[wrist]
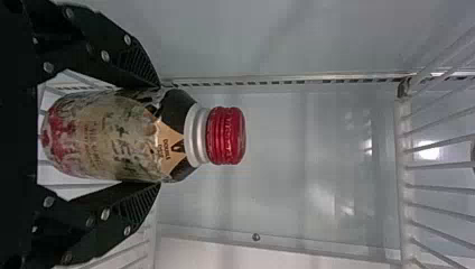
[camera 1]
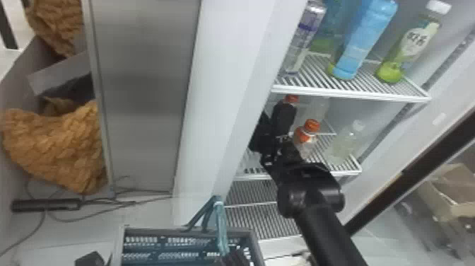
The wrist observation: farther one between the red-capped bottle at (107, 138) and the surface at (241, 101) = surface at (241, 101)
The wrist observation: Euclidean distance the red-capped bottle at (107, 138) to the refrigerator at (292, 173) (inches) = 8.3
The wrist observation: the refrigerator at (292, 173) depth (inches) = 11.5
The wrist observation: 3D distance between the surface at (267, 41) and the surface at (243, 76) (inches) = 3.0
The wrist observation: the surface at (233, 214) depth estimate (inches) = 11.7
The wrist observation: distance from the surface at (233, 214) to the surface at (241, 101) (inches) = 5.6
